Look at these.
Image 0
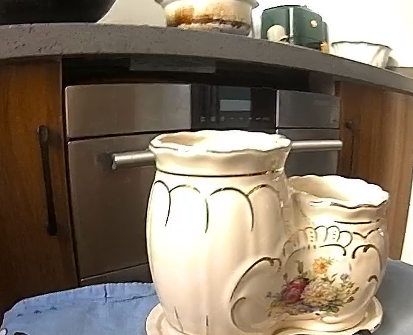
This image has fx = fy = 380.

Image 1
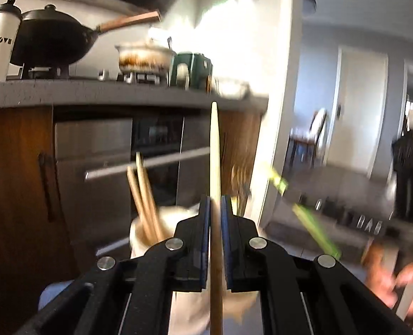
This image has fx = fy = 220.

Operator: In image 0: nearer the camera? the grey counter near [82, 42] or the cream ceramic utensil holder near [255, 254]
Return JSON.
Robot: {"answer": "cream ceramic utensil holder"}
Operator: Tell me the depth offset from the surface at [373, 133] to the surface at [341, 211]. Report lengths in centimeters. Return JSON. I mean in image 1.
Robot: {"answer_cm": -269.6}
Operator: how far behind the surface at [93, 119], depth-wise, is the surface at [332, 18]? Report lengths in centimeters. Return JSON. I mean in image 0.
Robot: {"answer_cm": 77.2}
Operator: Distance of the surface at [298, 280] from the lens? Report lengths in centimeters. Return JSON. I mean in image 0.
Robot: {"answer_cm": 22.3}
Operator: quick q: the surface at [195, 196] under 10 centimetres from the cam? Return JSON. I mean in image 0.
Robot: {"answer": false}
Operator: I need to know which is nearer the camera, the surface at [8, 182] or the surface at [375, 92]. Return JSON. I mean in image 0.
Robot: {"answer": "surface at [8, 182]"}
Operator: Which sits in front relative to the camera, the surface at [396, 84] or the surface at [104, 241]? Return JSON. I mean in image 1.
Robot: {"answer": "surface at [104, 241]"}
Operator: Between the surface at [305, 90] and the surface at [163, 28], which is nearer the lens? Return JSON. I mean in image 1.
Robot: {"answer": "surface at [163, 28]"}
